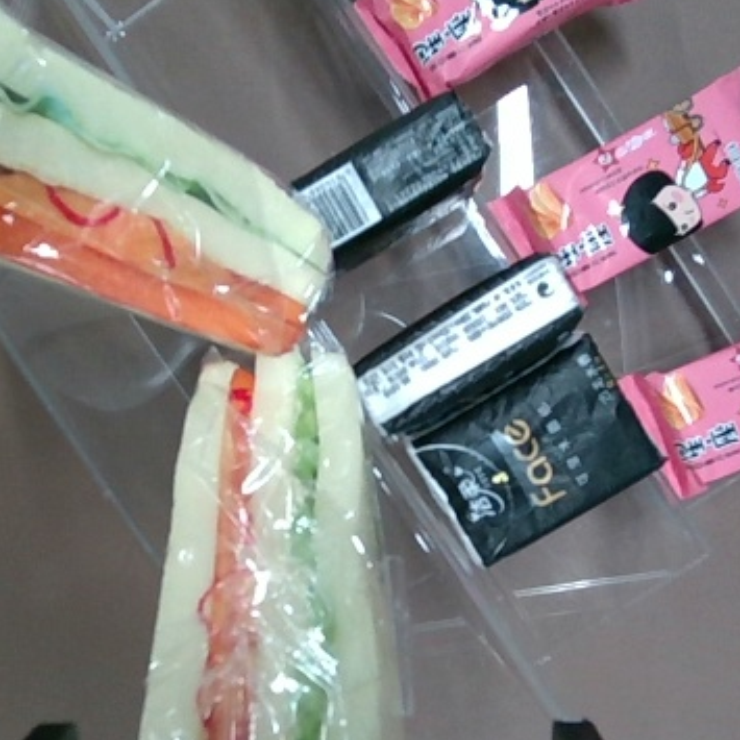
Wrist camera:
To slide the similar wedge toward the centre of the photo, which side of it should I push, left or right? Left.
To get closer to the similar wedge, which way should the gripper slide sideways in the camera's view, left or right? Left.
